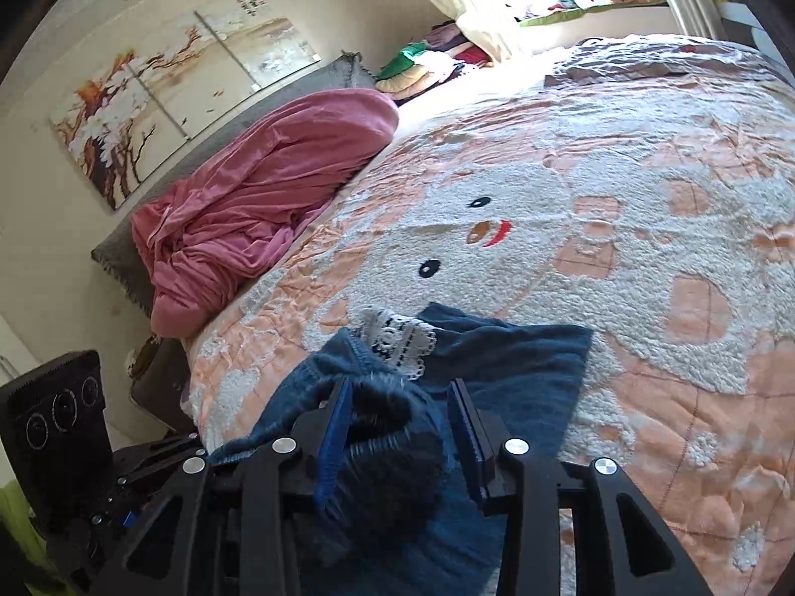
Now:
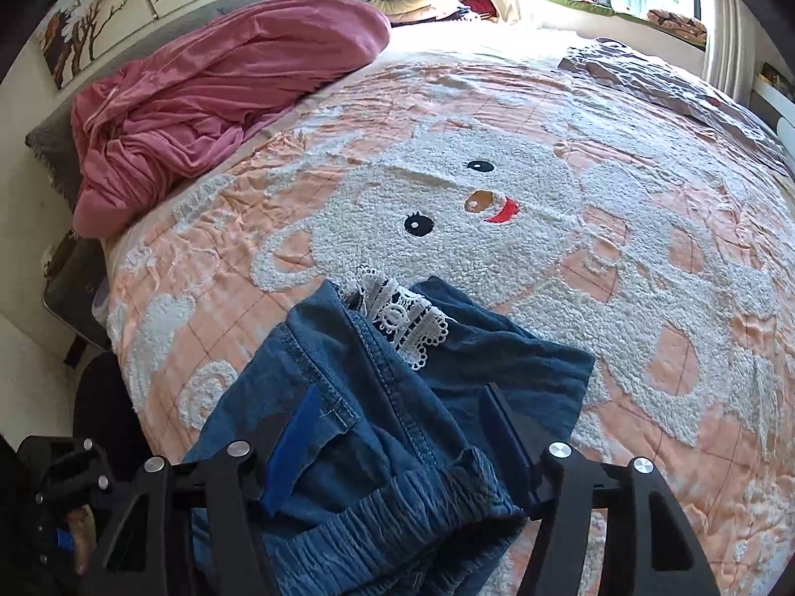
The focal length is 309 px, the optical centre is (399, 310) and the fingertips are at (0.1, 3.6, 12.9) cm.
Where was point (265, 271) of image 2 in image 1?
[313, 336]
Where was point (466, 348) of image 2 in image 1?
[454, 350]
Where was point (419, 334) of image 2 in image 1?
[414, 349]
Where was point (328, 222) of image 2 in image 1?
[360, 287]
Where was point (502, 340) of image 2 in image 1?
[486, 336]
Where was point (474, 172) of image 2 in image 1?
[474, 209]
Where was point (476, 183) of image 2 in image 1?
[475, 218]
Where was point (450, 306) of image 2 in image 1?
[444, 322]
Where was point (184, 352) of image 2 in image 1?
[249, 411]
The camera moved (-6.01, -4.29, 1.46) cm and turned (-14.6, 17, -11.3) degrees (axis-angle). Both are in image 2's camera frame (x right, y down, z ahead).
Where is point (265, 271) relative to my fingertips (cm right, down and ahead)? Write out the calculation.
Match in image 1: (313, 336)
Lens distortion: too large to triangulate
Estimated depth: about 28.0 cm
Right of the camera: about -13.1 cm
Down from the camera: about -3.9 cm
From the fingertips = (right, down, depth) - fingertips = (-13.1, -3.9, 28.0) - (0.1, 3.6, 12.9) = (-13.2, -7.5, 15.1) cm
Between the fingers? no
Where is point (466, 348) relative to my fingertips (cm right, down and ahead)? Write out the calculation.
Match in image 1: (454, 350)
Lens distortion: small
Without the rotation = (454, 350) rotated by (14.6, -17, 11.3) degrees = (361, 272)
Shift in x = 361 - 466 = -105 px
Pixels from centre = 361 - 399 = -38 px
Depth = (focal length * move right - pixels from centre * move ahead) / shift = (309 * (-6.01) - (-38) * 1.46) / (-105) = (-1857.09 - (-55.48)) / (-105) = -1801.61 / (-105) = 17.2 cm
Right of the camera = (x - centre x) * depth / focal length = (466 - 399) * 17.2 / 309 = 3.7 cm
Down from the camera = (y - centre y) * depth / focal length = (348 - 310) * 17.2 / 309 = 2.1 cm
From the fingertips = (right, down, depth) - fingertips = (3.7, 2.1, 17.2) - (0.1, 3.6, 12.9) = (3.6, -1.5, 4.3) cm
Between the fingers? no
